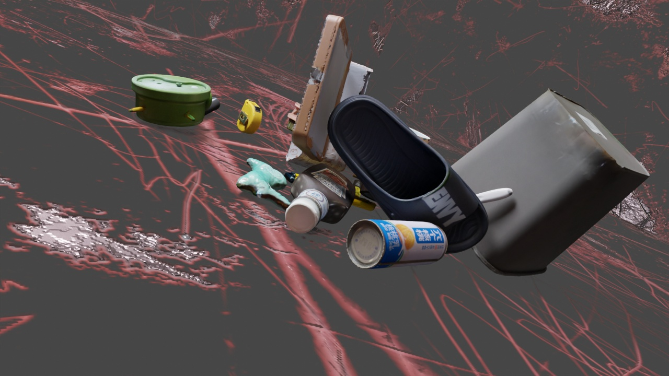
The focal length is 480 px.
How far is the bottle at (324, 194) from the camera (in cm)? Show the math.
Edges: (290, 193), (355, 193)
True size ≈ 8.2 cm
Size in the image = 355 − 290 = 65 px
Distance from the camera = focal length × true size ÷ size in the image = 480 × 8.2 ÷ 65 = 60.6 cm
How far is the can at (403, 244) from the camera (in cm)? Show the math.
Edges: (346, 244), (447, 244)
True size ≈ 11.7 cm
Size in the image = 447 − 346 = 101 px
Distance from the camera = focal length × true size ÷ size in the image = 480 × 11.7 ÷ 101 = 55.6 cm
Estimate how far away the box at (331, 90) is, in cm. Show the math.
Edges: (343, 17), (302, 165)
True size ≈ 23.4 cm
Size in the image = √((343 − 302)² + (165 − 17)²) = 154 px
Distance from the camera = focal length × true size ÷ size in the image = 480 × 23.4 ÷ 154 = 72.9 cm
